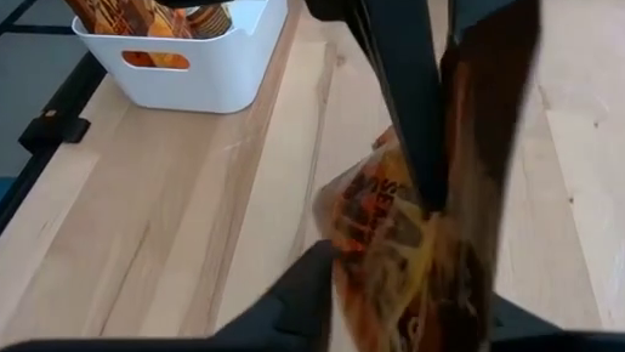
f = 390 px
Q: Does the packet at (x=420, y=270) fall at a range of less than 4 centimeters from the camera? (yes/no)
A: no
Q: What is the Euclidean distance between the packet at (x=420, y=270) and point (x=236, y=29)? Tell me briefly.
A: A string stretched from the packet at (x=420, y=270) to point (x=236, y=29) would measure 26.6 centimeters.
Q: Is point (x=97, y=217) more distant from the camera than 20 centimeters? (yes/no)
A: yes
